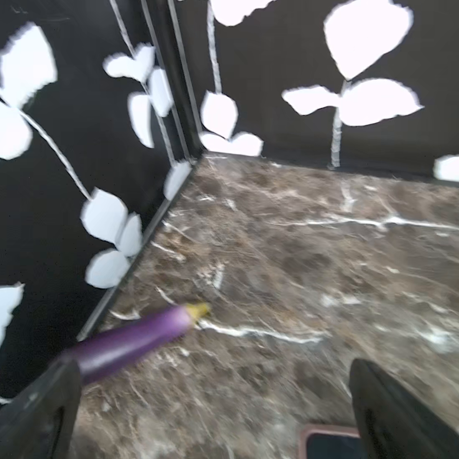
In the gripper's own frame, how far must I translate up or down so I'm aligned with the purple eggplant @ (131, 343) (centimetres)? down by 19.2
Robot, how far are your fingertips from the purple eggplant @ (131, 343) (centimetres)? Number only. 27.5
